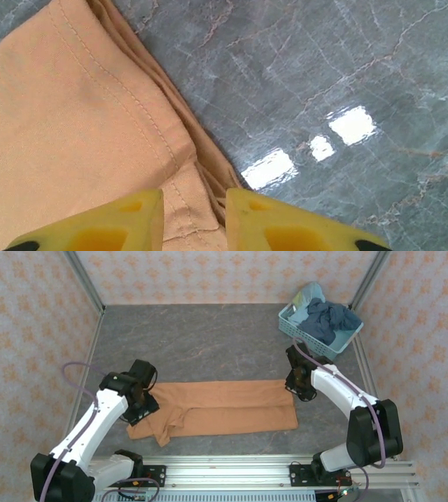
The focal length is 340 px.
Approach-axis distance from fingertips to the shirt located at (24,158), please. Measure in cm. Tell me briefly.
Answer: Around 5.5cm forward.
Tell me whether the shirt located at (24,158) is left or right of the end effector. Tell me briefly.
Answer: Hmm, left.
